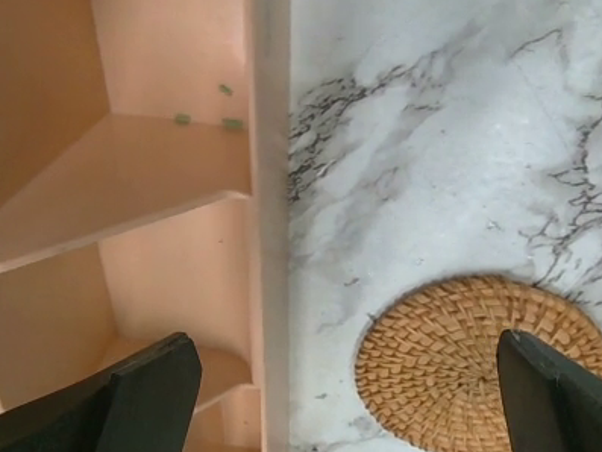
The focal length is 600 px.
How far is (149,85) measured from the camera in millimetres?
204

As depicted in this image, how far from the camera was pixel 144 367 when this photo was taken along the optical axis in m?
0.118

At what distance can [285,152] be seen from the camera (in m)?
0.205

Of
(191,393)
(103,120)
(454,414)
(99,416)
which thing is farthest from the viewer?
(454,414)

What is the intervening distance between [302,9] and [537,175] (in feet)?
0.303

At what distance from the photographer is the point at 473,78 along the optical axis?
183mm

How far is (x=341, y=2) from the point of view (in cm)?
18.0

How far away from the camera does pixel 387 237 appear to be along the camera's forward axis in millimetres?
220

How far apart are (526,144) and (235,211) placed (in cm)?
10.1

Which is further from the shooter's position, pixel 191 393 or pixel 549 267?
pixel 549 267

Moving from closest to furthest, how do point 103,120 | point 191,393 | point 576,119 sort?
point 191,393
point 576,119
point 103,120

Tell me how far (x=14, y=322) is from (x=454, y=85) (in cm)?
14.8

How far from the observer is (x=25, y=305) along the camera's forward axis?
0.182 metres

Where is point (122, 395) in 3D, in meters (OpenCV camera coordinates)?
(-0.031, 0.030, 0.107)

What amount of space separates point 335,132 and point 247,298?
0.232 ft

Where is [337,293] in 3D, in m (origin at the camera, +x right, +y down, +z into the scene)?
(0.015, 0.027, 0.239)

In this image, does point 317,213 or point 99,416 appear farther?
point 317,213

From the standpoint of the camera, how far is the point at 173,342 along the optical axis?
0.137 metres

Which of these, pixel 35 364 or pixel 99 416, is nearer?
pixel 99 416

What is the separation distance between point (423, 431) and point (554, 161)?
0.460 feet

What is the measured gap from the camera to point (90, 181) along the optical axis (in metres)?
0.173

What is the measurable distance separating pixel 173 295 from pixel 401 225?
91 millimetres

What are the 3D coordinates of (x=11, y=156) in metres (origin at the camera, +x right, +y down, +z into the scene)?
(-0.073, -0.017, 0.163)
